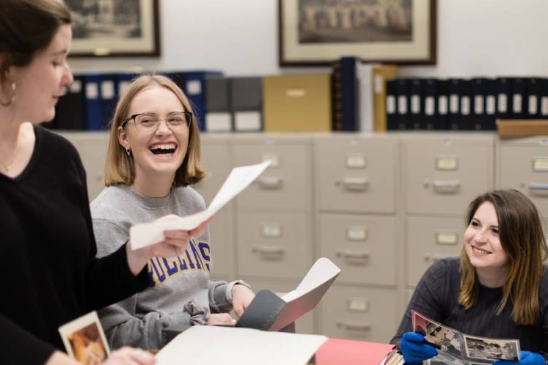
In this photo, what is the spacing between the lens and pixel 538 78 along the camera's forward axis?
12.3 feet

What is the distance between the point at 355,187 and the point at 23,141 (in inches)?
105

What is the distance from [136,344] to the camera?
175 centimetres

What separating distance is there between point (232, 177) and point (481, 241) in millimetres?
1056

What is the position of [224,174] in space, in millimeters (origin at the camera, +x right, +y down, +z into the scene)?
(-265, -41, 4155)

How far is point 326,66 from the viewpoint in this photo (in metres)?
4.46

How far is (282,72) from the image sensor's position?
4544 millimetres

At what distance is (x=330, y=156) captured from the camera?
13.0ft

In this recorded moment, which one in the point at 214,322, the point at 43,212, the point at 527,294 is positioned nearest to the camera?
the point at 43,212

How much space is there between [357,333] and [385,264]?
394mm

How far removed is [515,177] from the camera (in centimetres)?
366

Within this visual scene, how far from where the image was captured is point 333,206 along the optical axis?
3.98m

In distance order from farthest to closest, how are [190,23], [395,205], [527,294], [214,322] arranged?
[190,23], [395,205], [527,294], [214,322]

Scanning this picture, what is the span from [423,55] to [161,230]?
10.3ft

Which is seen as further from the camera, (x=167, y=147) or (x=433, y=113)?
(x=433, y=113)

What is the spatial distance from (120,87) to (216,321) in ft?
9.49

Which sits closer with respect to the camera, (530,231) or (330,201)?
(530,231)

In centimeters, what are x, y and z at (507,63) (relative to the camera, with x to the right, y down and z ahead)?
(124, -63, 410)

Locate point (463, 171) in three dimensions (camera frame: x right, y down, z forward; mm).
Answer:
(912, -55, 3730)

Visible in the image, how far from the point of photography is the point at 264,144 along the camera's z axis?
406cm

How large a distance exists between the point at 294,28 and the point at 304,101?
53cm

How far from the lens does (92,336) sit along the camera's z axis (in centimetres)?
138

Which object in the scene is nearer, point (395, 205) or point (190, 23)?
point (395, 205)
